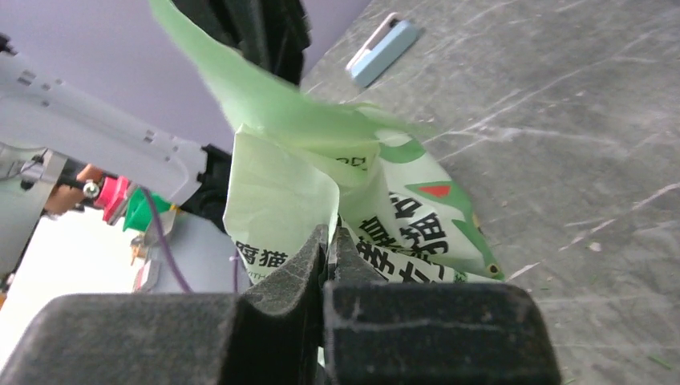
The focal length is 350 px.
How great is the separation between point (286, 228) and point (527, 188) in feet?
0.72

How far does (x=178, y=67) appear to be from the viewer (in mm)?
609

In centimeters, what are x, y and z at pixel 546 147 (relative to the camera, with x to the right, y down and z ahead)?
(16.7, -3.7, 28.9)

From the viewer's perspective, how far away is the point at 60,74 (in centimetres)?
56.2

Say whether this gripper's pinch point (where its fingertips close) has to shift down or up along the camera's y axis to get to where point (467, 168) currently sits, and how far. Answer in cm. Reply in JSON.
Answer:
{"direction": "up", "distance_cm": 4.0}

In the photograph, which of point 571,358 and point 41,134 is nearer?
point 571,358

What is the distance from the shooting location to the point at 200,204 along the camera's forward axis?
413 millimetres

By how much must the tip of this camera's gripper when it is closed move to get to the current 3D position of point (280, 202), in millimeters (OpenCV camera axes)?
(-24, -13, 9)

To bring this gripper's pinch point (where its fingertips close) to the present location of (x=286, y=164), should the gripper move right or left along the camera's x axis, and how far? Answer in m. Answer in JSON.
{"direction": "left", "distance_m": 0.021}

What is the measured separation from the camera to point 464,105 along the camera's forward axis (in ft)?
1.19

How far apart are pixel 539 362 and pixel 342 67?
58.2 cm

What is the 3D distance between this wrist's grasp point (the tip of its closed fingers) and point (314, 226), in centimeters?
1.4

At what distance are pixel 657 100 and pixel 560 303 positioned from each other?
0.16 m

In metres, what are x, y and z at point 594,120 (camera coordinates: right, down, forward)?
(0.194, -0.055, 0.269)

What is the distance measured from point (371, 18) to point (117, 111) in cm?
39.8

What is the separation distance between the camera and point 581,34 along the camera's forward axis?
0.996ft

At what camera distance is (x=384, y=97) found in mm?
463

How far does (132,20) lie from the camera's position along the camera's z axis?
0.54 meters

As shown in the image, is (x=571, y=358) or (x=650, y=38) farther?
(x=650, y=38)

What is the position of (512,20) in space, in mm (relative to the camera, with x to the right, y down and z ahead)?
(175, -179, 361)

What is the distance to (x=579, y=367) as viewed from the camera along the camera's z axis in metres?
0.22

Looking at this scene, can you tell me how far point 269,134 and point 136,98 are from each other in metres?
0.60

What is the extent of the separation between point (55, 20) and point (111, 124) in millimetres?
312

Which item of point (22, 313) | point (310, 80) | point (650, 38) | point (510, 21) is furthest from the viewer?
point (22, 313)

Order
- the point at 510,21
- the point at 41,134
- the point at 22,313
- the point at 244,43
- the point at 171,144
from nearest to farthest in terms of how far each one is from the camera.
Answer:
the point at 244,43 → the point at 41,134 → the point at 510,21 → the point at 171,144 → the point at 22,313

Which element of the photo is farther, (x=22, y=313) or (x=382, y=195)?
(x=22, y=313)

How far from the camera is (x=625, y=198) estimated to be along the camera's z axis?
23.8 centimetres
